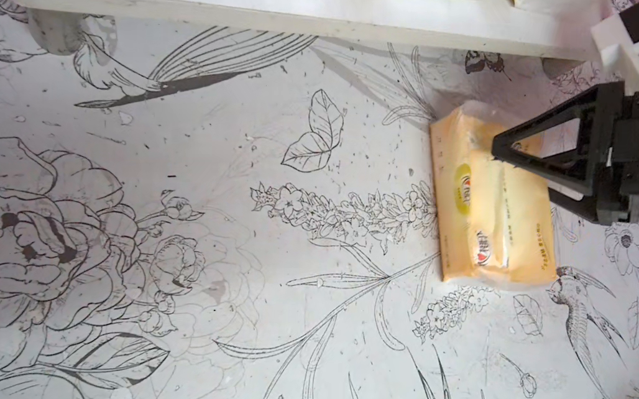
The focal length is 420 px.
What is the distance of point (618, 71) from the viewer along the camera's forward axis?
0.30m

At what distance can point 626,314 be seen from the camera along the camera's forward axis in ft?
1.42

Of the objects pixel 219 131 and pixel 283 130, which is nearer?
pixel 219 131

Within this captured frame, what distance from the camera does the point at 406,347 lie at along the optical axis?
29.5 cm

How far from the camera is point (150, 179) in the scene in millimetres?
247

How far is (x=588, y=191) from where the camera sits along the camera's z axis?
26.0 centimetres

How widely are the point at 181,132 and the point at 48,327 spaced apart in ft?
0.39

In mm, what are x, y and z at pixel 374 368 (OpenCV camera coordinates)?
(39, 111, 280)

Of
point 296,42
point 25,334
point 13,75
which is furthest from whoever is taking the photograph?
point 296,42

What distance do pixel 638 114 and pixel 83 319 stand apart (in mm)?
334

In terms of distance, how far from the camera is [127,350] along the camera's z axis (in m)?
0.22

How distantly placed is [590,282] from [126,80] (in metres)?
0.45

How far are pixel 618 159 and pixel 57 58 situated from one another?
1.076 ft

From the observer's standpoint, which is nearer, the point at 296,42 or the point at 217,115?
the point at 217,115

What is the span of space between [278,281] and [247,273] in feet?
0.07

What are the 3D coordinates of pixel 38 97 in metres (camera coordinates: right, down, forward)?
(-0.142, -0.047, 0.234)

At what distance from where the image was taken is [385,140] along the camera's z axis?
1.085 feet

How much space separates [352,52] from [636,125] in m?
0.20

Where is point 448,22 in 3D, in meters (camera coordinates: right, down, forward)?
(0.090, -0.112, 0.296)

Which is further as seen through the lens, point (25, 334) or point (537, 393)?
point (537, 393)

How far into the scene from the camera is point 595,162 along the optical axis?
0.26 metres

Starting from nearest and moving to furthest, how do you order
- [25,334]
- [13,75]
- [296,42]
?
1. [25,334]
2. [13,75]
3. [296,42]

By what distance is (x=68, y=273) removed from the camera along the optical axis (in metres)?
0.22
